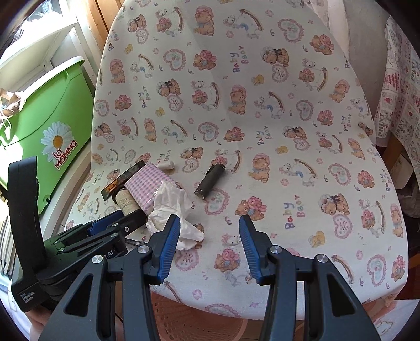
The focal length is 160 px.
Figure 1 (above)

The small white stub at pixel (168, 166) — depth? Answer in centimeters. Somewhere near 23.6 cm.
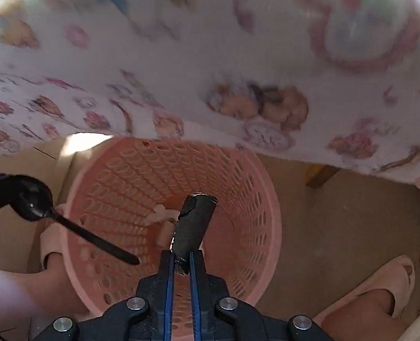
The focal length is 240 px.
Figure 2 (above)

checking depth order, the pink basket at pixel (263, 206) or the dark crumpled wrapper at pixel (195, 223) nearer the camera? The nearer one is the dark crumpled wrapper.
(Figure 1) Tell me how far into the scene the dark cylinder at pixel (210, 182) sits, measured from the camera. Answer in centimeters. I'd estimate 19.1 cm.
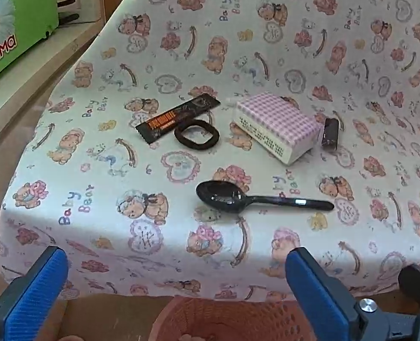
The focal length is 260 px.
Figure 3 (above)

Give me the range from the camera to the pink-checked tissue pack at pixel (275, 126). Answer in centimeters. About 22.2 cm.
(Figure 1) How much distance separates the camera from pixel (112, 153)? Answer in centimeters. It's roughly 31.3 cm from the lens.
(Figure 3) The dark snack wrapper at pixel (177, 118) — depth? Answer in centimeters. 25.0 cm, roughly.
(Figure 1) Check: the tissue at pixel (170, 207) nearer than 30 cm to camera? yes
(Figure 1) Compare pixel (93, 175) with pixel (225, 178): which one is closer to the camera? Pixel (225, 178), it seems.
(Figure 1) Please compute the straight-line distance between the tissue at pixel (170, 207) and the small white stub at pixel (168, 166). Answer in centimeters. About 9.3 cm, straight-line.
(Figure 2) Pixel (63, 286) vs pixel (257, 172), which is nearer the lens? Pixel (257, 172) sits closer.
